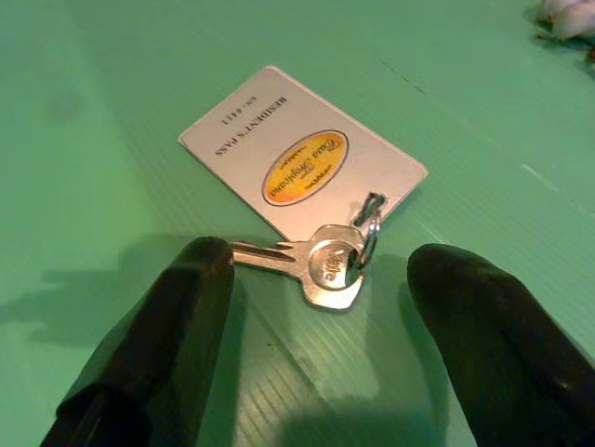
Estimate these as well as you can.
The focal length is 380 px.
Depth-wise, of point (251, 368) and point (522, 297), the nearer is point (522, 297).
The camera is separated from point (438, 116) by 156 millimetres.
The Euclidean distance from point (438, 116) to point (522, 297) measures 106 millimetres.
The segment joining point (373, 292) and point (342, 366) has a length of 24 millimetres.
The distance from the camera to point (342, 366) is 108 millimetres.
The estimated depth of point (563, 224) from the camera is 132 millimetres.
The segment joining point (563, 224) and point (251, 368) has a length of 116 millimetres.
